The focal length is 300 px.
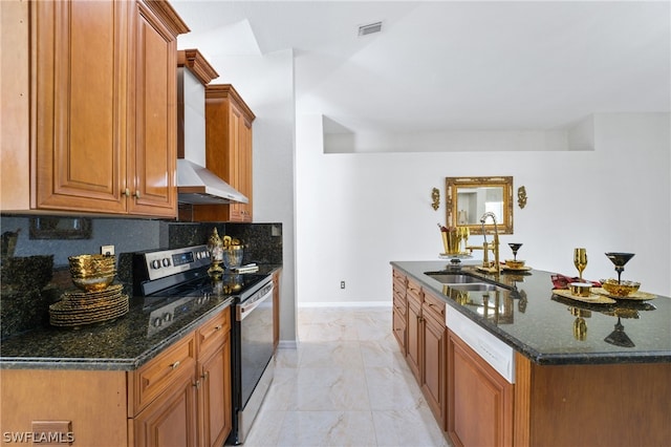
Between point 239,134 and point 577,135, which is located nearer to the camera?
point 239,134

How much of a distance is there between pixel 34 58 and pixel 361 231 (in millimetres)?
4069

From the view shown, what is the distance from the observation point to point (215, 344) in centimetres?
148

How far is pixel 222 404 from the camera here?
1565mm

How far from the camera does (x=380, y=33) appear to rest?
2822 millimetres

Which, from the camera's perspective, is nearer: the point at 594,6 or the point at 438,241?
the point at 594,6

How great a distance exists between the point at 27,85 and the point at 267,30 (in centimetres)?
233

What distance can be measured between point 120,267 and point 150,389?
3.12 ft

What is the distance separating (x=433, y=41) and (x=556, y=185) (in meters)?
3.29

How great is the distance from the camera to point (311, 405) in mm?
2086

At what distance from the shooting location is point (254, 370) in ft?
6.24

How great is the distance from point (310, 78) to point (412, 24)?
133 cm

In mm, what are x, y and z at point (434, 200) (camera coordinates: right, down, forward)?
(1558, -355, 4680)

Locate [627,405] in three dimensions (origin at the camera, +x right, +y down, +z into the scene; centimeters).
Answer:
(91, 57, 93)

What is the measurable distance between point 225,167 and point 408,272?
175 centimetres

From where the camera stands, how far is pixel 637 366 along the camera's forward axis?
3.04ft

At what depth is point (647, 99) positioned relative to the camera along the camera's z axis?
4.27 meters

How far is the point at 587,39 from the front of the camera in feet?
9.84

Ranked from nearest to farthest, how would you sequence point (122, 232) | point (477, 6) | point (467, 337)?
point (467, 337) < point (122, 232) < point (477, 6)

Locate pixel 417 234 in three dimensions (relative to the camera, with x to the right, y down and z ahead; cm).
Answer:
(130, 17, 469)

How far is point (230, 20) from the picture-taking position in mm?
2549

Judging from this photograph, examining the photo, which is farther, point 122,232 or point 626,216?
point 626,216

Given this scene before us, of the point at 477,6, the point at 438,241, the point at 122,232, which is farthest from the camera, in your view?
the point at 438,241
